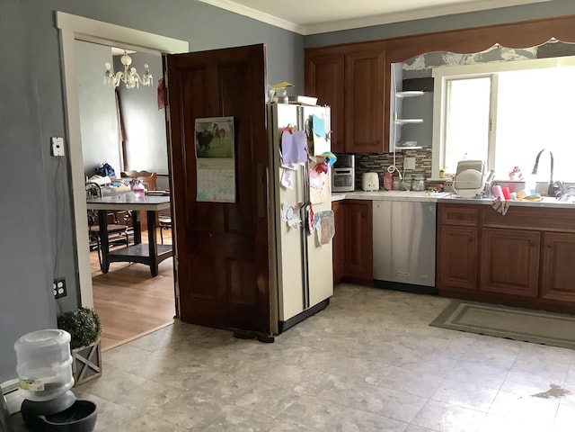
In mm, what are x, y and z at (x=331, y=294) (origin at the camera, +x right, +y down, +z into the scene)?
(356, 643, 4207)

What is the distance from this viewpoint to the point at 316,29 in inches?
199

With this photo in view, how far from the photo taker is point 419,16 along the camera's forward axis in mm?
4547

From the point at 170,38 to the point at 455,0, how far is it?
7.60ft

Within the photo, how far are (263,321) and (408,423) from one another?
1372 millimetres

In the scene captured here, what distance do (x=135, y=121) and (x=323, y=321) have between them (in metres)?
6.05

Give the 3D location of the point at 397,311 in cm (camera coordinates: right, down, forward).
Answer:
(88, 76, 410)

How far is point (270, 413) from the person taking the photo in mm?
2590

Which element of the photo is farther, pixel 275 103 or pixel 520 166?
pixel 520 166

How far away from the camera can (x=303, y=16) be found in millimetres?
4668

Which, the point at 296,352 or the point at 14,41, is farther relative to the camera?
the point at 296,352

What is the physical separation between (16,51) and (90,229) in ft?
11.9

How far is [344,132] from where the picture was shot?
4996 mm

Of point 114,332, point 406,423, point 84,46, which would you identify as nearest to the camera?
point 406,423

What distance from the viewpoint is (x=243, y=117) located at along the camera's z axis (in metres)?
3.45

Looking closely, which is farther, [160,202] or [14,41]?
[160,202]

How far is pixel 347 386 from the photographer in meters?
2.86

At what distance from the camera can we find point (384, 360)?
3.19 m

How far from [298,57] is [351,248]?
1.96 meters

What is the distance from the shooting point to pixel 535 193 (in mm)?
4395

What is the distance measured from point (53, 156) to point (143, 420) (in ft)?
5.10

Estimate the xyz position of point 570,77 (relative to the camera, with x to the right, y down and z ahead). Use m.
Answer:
(2.37, -1.16, 4.31)

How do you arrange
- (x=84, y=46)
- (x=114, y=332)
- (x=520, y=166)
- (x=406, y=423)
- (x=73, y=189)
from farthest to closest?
(x=84, y=46) > (x=520, y=166) > (x=114, y=332) > (x=73, y=189) > (x=406, y=423)
